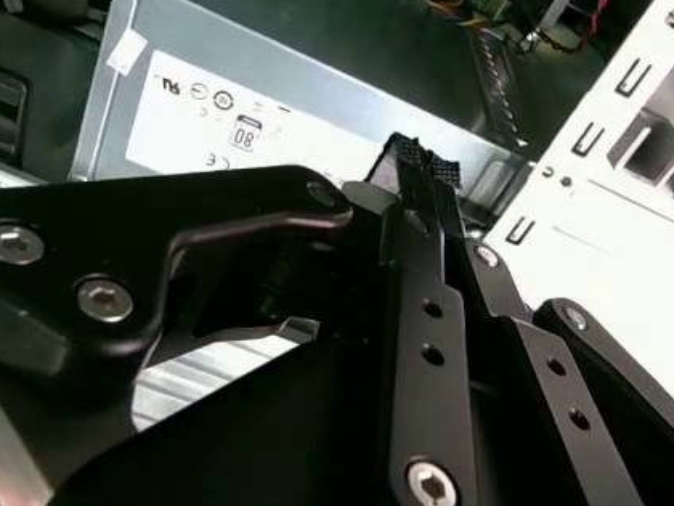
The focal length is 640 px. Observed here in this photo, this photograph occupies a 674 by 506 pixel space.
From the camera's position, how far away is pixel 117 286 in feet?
0.25

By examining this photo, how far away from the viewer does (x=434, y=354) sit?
0.09 metres

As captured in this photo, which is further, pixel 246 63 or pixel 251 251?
pixel 246 63

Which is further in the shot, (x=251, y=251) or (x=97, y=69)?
(x=97, y=69)

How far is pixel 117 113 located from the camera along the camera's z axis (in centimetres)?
21.3

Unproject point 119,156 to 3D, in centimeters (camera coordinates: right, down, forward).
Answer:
(-7.5, -3.3, 22.2)

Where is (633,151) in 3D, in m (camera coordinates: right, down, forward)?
(0.157, -0.053, 0.323)

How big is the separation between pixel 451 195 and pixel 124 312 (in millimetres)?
90

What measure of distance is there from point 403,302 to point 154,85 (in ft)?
0.48

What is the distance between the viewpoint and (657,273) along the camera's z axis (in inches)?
16.53

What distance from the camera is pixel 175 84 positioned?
205 millimetres

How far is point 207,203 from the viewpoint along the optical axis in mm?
97

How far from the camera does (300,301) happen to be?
0.11 m

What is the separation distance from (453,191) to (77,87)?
0.24 meters

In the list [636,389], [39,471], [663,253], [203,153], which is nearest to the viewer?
[39,471]

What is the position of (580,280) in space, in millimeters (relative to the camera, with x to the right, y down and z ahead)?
(168, 19, 429)

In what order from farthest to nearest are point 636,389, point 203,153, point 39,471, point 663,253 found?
point 663,253
point 203,153
point 636,389
point 39,471

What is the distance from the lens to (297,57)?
0.643 ft

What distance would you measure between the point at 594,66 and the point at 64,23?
0.941 ft

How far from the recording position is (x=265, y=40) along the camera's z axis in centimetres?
19.4

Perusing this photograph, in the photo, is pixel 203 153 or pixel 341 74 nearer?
pixel 341 74

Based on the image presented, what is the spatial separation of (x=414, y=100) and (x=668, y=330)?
1.122 feet
